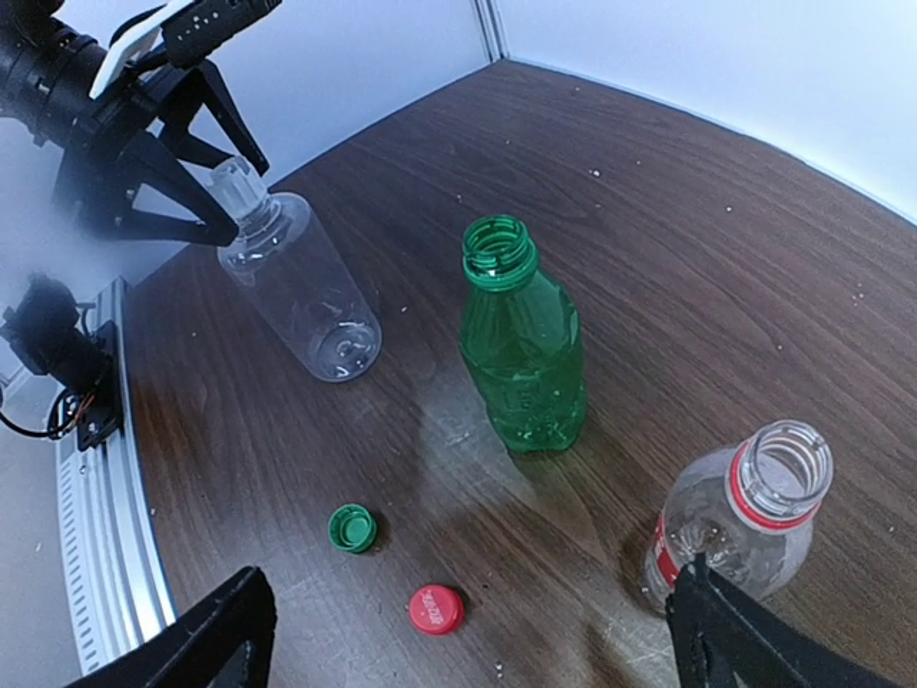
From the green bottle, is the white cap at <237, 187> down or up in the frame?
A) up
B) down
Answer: A
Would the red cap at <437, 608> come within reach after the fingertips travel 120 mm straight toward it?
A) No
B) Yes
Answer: A
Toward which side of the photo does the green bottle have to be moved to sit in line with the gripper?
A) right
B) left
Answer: B
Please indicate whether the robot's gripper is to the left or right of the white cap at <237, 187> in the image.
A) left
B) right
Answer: B
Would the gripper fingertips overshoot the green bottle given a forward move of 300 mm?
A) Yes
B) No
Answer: A
